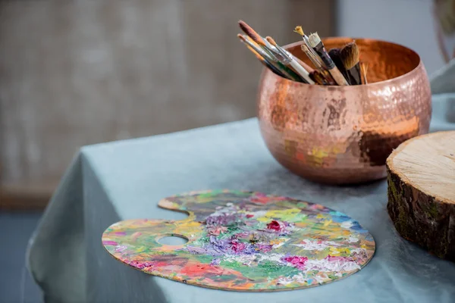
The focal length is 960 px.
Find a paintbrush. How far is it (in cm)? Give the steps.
Position in the image: (270, 51)
Opposite edges: (240, 20), (300, 81)
Apparent span = √((300 - 240)² + (81 - 20)²) = 86 px
Physical span ≈ 10.2 cm
Distance from the camera = focal length · physical span / apparent span = 960 · 10.2 / 86 = 113.9 cm
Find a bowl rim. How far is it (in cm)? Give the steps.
Position in the image: (350, 86)
Opposite edges: (262, 70), (422, 62)
Apparent span = √((422 - 262)² + (70 - 62)²) = 160 px
Physical span ≈ 19.5 cm
Distance from the camera = focal length · physical span / apparent span = 960 · 19.5 / 160 = 117.0 cm
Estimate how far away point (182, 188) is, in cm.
122.2
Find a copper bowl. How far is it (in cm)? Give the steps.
Position in the image: (345, 115)
Opposite edges: (266, 144), (428, 86)
Apparent span = √((428 - 266)² + (144 - 86)²) = 172 px
Physical span ≈ 20.6 cm
Distance from the camera = focal length · physical span / apparent span = 960 · 20.6 / 172 = 115.0 cm
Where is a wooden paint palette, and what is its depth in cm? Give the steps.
Position in the image: (243, 242)
Opposite edges: (102, 238), (373, 245)
Apparent span = √((373 - 102)² + (245 - 238)²) = 271 px
Physical span ≈ 29.8 cm
Distance from the camera = focal length · physical span / apparent span = 960 · 29.8 / 271 = 105.6 cm
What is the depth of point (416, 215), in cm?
102.4
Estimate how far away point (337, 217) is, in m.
1.113
